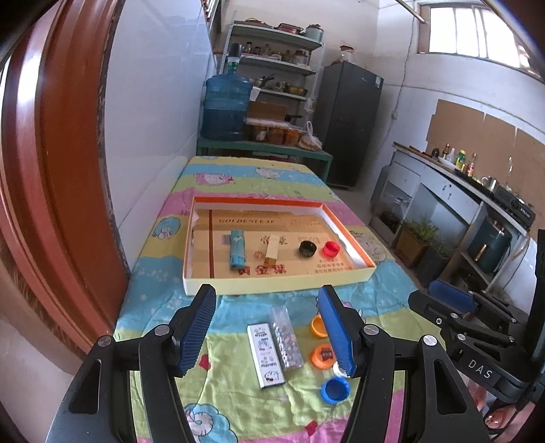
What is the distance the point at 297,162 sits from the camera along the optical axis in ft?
7.572

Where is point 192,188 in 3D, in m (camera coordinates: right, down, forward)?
(-0.195, -0.116, 0.508)

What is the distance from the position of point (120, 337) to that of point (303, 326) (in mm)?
230

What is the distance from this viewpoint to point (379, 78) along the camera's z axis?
5.222 ft

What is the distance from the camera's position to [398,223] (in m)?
1.457

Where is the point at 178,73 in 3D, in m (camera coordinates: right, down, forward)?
(-0.222, -0.394, 0.371)

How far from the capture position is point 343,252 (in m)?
0.396

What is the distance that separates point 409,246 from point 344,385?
141.8 cm

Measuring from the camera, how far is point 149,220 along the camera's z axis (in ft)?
1.139

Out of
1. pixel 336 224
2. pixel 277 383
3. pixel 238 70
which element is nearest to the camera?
pixel 277 383

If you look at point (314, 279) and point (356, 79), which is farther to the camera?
point (356, 79)

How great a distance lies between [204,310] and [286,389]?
158mm

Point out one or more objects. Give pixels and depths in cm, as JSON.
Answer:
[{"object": "shallow cardboard tray", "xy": [272, 284], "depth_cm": 27.7}]

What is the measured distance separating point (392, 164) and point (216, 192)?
1.500 m

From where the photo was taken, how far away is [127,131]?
0.209 m

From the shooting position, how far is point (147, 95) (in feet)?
0.782

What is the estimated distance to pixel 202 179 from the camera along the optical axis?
591mm

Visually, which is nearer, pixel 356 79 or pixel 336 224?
pixel 336 224
